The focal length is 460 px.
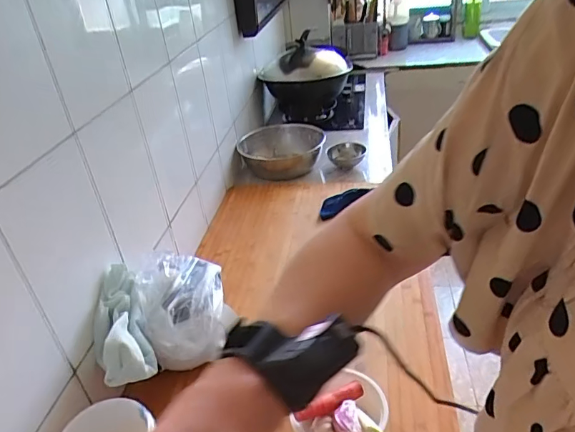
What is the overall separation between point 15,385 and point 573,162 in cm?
68.1

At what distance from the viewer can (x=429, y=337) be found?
88.5 cm

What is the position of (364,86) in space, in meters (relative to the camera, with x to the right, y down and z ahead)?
(0.435, -0.731, 2.594)

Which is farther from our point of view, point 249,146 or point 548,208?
point 249,146

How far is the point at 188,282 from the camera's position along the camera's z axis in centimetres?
81.1

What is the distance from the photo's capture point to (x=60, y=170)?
0.718m

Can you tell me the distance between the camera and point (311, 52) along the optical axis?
2.059m

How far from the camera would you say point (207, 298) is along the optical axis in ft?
2.513

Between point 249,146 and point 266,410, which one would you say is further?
point 249,146

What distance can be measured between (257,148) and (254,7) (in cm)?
69.0

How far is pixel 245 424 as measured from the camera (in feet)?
0.887

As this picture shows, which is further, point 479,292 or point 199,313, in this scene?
point 199,313

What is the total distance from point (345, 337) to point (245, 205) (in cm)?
105.2

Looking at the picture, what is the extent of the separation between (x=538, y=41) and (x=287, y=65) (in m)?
1.839

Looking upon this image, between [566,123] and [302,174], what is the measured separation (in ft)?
4.440

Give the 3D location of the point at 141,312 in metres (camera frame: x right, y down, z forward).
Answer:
(-0.233, 0.155, 0.735)

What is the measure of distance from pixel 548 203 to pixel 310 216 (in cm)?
103.0

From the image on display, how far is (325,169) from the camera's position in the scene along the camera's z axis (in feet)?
5.291

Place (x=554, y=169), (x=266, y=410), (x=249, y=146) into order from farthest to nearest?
1. (x=249, y=146)
2. (x=266, y=410)
3. (x=554, y=169)

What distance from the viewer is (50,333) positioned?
63.9 centimetres

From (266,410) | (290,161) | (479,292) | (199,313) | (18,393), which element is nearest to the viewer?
(266,410)

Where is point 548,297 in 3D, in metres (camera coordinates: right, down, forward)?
(0.162, 0.051, 0.284)

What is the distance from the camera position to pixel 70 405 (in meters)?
0.661
